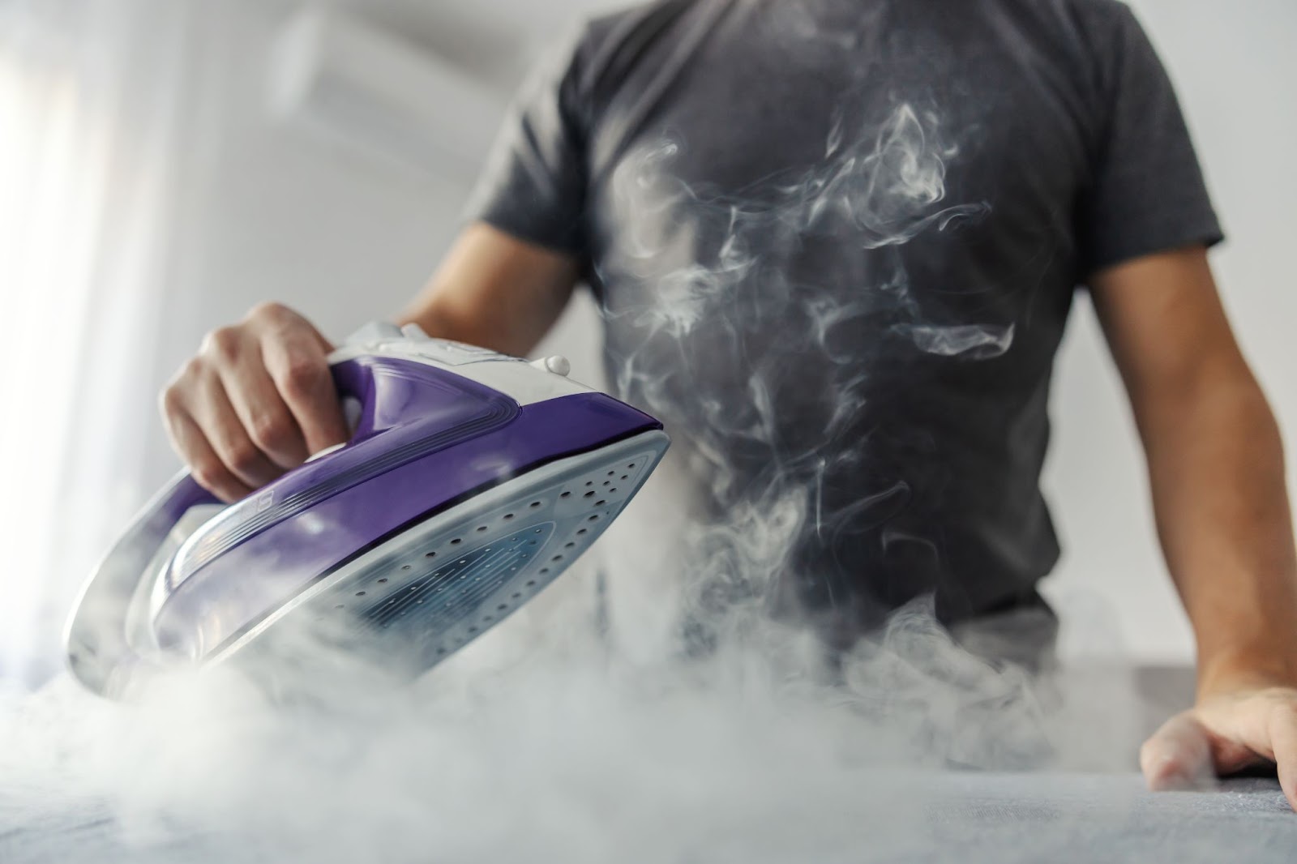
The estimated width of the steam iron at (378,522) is 13.0 cm.
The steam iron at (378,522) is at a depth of 49.5 cm.
